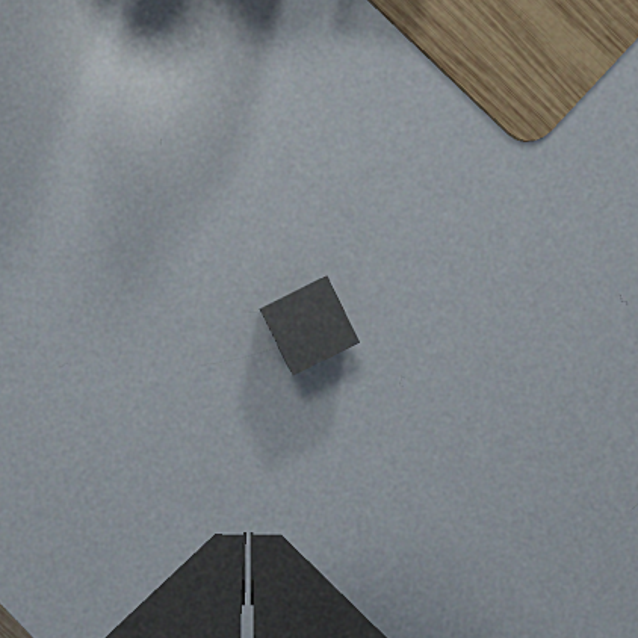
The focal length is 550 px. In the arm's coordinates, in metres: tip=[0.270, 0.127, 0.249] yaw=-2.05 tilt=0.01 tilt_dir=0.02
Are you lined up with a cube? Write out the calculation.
Cube: at (309, 325)
Going straight down, the gripper lands at: (250, 403)
Gap right in the image ≈ 0.027 m
Gap up in the image ≈ 0.045 m
Image right, in the arm's axes = (cos(yaw), sin(yaw)) = (cos(-2.05), sin(-2.05)) = (-0.461, -0.887)
Image up, in the arm's axes = (-sin(yaw), cos(yaw)) = (0.887, -0.461)
Move = gap right · image right + gap up · image up = 0.027 · (-0.461, -0.887) + 0.045 · (0.887, -0.461) = (0.027, -0.045) m
New position = tip + move = (0.270, 0.127) + (0.027, -0.045) = (0.297, 0.082) m
Distance to move = √(0.027² + (-0.045)²) = 0.052 m
Lined up (within 0.02 m)? 0.052 ≥ 0.02, so no
